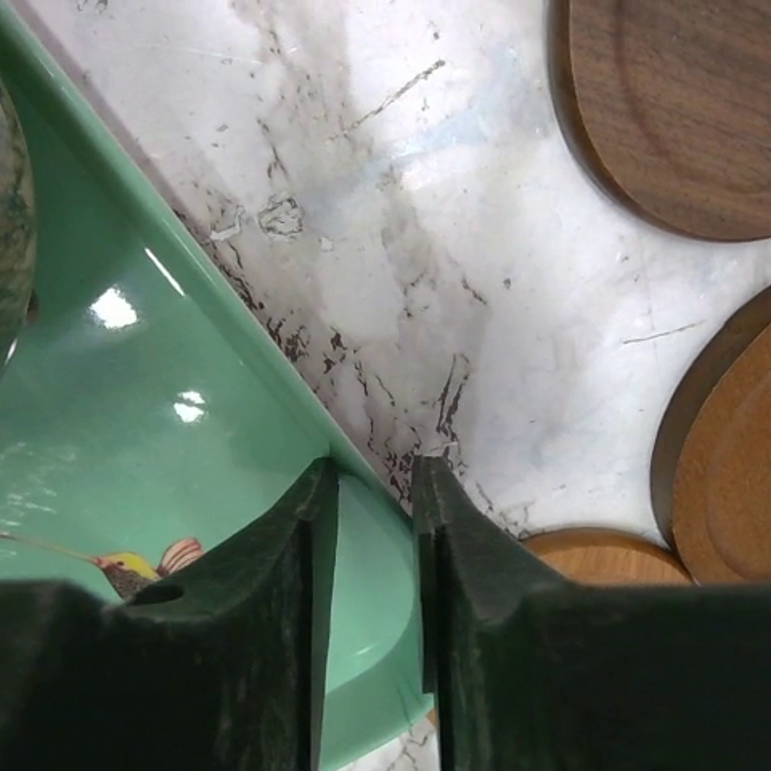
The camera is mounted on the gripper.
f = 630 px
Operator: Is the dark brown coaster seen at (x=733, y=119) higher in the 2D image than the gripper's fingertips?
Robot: yes
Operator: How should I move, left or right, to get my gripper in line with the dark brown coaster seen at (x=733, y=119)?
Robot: right
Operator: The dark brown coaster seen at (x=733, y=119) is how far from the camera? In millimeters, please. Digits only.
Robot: 128
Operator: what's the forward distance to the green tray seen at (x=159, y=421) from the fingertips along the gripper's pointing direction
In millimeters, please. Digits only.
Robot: 6
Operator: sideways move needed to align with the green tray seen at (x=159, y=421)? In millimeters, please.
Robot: left by 49
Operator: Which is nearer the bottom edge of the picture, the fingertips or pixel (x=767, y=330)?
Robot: the fingertips
